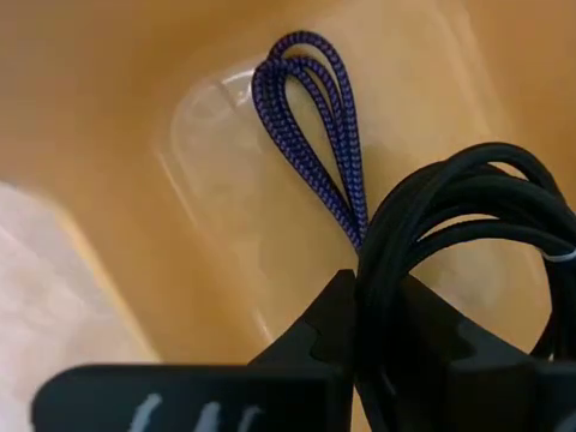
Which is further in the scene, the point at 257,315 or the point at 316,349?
the point at 257,315

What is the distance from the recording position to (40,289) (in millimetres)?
150

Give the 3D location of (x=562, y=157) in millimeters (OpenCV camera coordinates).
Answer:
(86, -18, 112)

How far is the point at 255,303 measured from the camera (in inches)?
5.78

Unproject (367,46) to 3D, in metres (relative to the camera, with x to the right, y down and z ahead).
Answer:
(0.028, -0.059, 0.130)

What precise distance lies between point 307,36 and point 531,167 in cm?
8.2

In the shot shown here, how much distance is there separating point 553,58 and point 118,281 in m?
0.159

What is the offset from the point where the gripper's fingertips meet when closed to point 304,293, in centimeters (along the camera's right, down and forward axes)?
(-1.4, 1.0, 3.8)

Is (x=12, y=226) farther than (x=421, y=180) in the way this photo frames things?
Yes

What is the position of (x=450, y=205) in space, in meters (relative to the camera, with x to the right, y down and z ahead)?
(0.042, -0.003, 0.095)

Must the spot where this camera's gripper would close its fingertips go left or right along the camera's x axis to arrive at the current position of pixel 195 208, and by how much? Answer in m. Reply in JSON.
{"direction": "left", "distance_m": 0.054}

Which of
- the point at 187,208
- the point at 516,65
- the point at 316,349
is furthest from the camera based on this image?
the point at 187,208

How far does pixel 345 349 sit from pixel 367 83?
0.101 meters

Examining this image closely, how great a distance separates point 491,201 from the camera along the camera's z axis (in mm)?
93

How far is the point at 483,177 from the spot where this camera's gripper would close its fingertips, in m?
0.043

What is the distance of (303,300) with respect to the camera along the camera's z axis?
0.479ft

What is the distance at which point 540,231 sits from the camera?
8.7 centimetres

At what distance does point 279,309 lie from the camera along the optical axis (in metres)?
0.147

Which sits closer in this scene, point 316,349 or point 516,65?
point 316,349

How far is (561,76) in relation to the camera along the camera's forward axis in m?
0.101

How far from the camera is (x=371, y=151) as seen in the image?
0.136 metres

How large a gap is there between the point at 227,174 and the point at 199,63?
0.038 metres

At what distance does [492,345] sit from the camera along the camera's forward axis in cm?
5.9

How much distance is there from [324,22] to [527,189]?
0.085 metres

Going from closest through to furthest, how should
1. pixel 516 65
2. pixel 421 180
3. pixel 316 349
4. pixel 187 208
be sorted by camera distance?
1. pixel 316 349
2. pixel 421 180
3. pixel 516 65
4. pixel 187 208

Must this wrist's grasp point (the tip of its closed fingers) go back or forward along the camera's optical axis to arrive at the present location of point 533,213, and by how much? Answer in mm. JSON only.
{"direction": "back", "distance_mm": 18}

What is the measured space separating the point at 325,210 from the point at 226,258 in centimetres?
4.1
